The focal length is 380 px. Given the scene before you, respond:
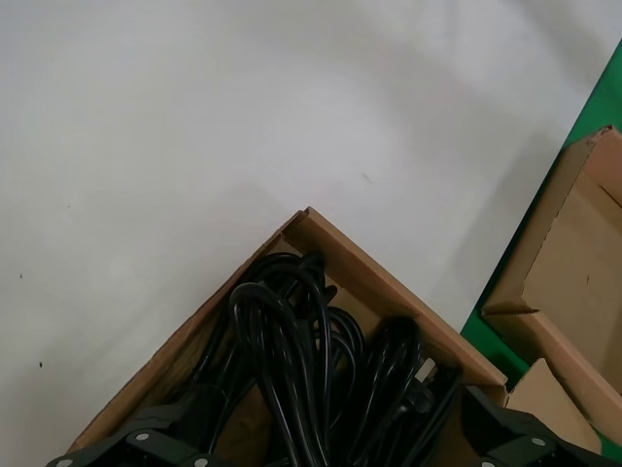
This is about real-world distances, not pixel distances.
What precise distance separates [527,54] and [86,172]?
473mm

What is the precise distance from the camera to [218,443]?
0.767 ft

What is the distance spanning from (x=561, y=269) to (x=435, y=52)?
0.251m

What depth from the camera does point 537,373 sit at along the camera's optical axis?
0.903ft

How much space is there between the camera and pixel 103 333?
0.753ft

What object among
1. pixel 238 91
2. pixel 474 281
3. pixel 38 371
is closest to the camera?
pixel 38 371

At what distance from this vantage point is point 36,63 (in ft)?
0.837

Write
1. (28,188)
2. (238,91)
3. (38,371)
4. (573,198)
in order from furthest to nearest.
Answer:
(573,198) > (238,91) > (28,188) > (38,371)

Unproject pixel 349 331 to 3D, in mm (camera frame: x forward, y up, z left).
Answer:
(262, -65, -25)

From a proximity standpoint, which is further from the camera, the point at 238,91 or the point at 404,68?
the point at 404,68

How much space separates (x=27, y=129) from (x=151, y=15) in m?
0.128

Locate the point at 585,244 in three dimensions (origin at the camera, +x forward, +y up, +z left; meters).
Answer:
(0.393, -0.009, -0.284)

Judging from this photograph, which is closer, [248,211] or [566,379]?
[248,211]

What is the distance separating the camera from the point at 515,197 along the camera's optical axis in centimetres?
37.5

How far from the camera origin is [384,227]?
0.315 m

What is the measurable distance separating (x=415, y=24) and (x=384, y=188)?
0.193 meters

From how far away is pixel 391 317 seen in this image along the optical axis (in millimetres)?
273

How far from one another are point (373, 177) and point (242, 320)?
18.4 cm

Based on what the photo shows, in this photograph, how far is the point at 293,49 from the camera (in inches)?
12.96

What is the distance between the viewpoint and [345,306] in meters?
0.282

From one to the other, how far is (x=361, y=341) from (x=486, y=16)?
0.401 metres

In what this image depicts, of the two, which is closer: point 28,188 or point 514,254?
point 28,188

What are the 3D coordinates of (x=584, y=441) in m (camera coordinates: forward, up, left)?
(0.308, -0.167, -0.222)
